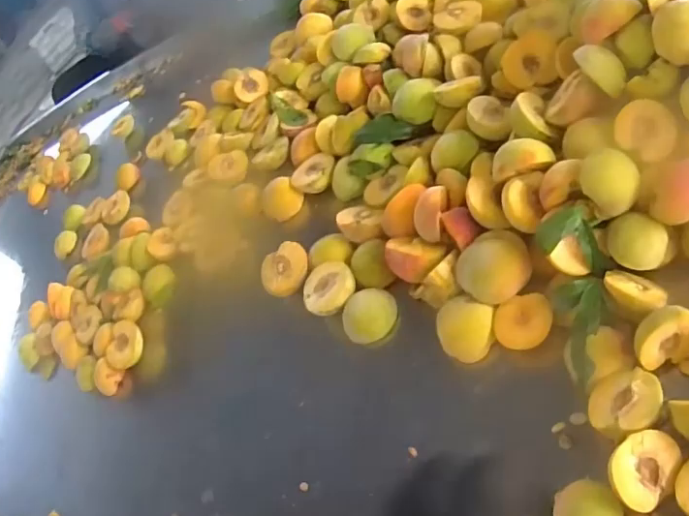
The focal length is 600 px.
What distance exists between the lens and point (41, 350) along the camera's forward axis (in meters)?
0.94

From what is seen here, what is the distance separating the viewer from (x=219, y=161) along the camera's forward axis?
2.967ft

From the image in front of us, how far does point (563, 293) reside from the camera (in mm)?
484

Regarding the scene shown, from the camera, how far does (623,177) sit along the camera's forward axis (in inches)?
18.24

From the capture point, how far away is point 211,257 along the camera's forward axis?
2.677ft

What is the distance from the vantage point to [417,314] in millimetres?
611

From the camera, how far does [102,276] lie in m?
0.88

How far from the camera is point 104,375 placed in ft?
2.60

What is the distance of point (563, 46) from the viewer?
0.58 m
